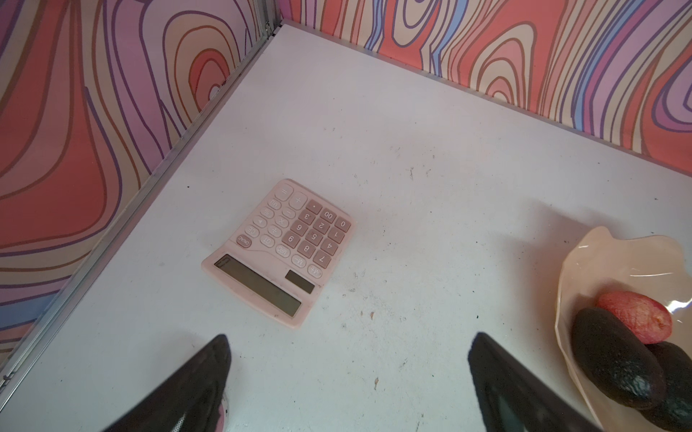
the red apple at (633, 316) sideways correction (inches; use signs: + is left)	-13.0
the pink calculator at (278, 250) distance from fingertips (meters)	0.200
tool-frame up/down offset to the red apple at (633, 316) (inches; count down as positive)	5.4
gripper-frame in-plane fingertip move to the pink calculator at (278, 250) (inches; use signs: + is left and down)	(3.0, 2.9)
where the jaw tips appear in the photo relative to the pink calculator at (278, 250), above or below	below
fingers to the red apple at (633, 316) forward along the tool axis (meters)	0.132
